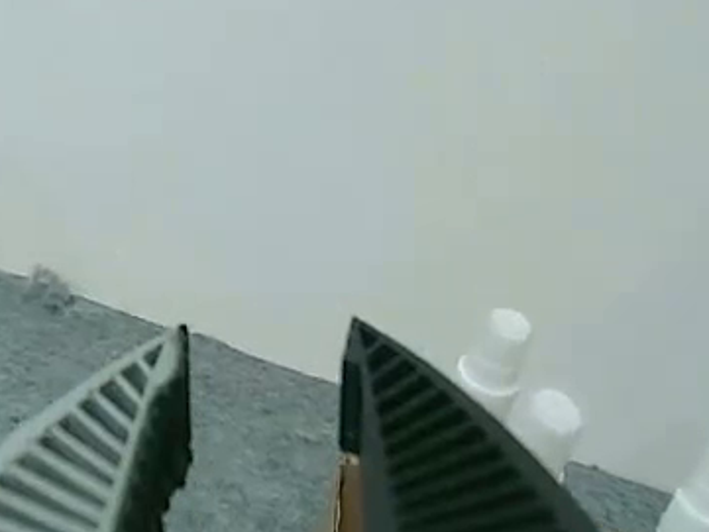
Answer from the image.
What depth does the camera see pixel (x=411, y=346) at? 52.8 centimetres
Report the point-to-point distance between pixel (x=362, y=197) and pixel (x=260, y=32). 10.8 centimetres
How far off is pixel (x=260, y=32) from whoever took this picture? 47.0 centimetres
what depth is pixel (x=175, y=12) at 47.0 centimetres
What's the distance to pixel (x=558, y=163) from the camera position? 48.0 centimetres
